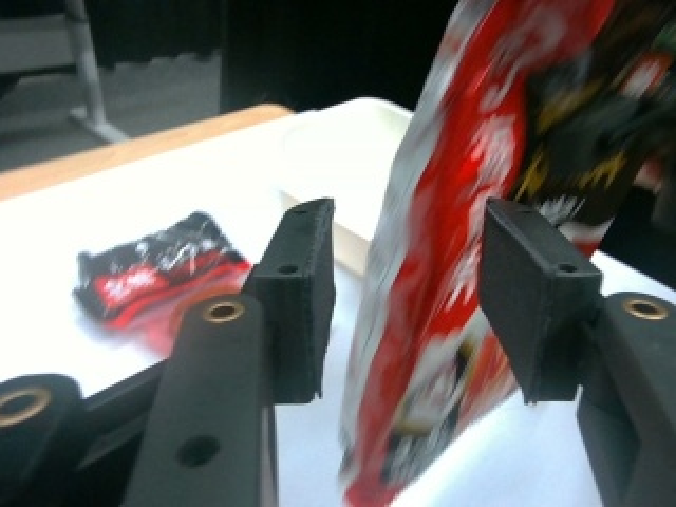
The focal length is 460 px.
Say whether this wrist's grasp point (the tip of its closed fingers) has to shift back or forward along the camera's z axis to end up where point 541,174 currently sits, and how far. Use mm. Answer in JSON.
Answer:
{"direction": "forward", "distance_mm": 40}

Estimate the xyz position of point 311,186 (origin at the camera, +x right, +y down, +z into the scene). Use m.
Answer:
(-0.023, -0.061, 0.424)

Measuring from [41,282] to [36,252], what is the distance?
1.35 inches

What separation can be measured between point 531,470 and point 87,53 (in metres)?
1.829

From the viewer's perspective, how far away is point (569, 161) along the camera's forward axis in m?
0.147

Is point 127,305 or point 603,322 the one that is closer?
point 603,322

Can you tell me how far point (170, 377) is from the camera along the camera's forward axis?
0.064m

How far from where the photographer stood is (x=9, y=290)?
328 mm

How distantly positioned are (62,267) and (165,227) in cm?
8.1

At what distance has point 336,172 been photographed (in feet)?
1.470

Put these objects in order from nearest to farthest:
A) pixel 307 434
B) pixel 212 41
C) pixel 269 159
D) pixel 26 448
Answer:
1. pixel 26 448
2. pixel 307 434
3. pixel 269 159
4. pixel 212 41

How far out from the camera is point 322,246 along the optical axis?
0.308 ft

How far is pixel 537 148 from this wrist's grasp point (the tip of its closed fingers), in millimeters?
68

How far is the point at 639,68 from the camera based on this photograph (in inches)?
5.51

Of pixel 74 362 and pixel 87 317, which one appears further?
pixel 87 317

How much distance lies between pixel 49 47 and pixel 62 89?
1.647 ft

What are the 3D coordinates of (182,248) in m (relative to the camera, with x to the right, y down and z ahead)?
(-0.118, -0.004, 0.364)

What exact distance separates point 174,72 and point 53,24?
86.2 cm

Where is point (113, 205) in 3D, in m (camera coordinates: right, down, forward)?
(-0.193, -0.041, 0.415)

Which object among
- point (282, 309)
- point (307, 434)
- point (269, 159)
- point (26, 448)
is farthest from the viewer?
point (269, 159)

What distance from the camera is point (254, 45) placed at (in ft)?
4.641

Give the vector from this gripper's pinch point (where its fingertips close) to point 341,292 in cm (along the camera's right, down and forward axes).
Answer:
(-1.1, 3.6, 26.1)

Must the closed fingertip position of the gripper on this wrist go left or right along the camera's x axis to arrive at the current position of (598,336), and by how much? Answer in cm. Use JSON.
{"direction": "right", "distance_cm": 2.7}

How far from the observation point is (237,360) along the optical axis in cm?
6.6

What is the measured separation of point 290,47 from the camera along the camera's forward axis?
1.431 m

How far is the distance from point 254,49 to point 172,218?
3.858ft
